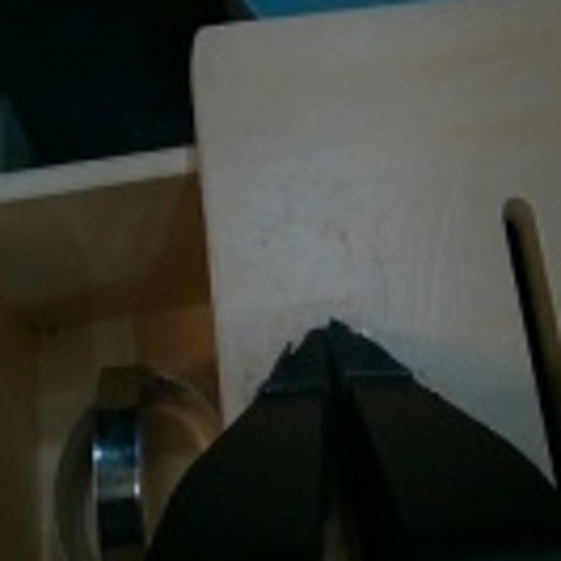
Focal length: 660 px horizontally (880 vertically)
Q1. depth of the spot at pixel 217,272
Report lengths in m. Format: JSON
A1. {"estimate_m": 0.143}

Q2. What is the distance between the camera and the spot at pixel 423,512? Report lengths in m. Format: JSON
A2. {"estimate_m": 0.080}

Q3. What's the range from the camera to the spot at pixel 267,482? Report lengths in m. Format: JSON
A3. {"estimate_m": 0.087}

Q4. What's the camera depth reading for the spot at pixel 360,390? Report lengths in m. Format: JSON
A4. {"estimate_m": 0.111}

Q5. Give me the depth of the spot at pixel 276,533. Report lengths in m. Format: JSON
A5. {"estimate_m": 0.078}

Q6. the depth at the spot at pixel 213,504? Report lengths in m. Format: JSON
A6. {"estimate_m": 0.083}

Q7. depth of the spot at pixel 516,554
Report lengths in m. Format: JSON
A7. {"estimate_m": 0.072}

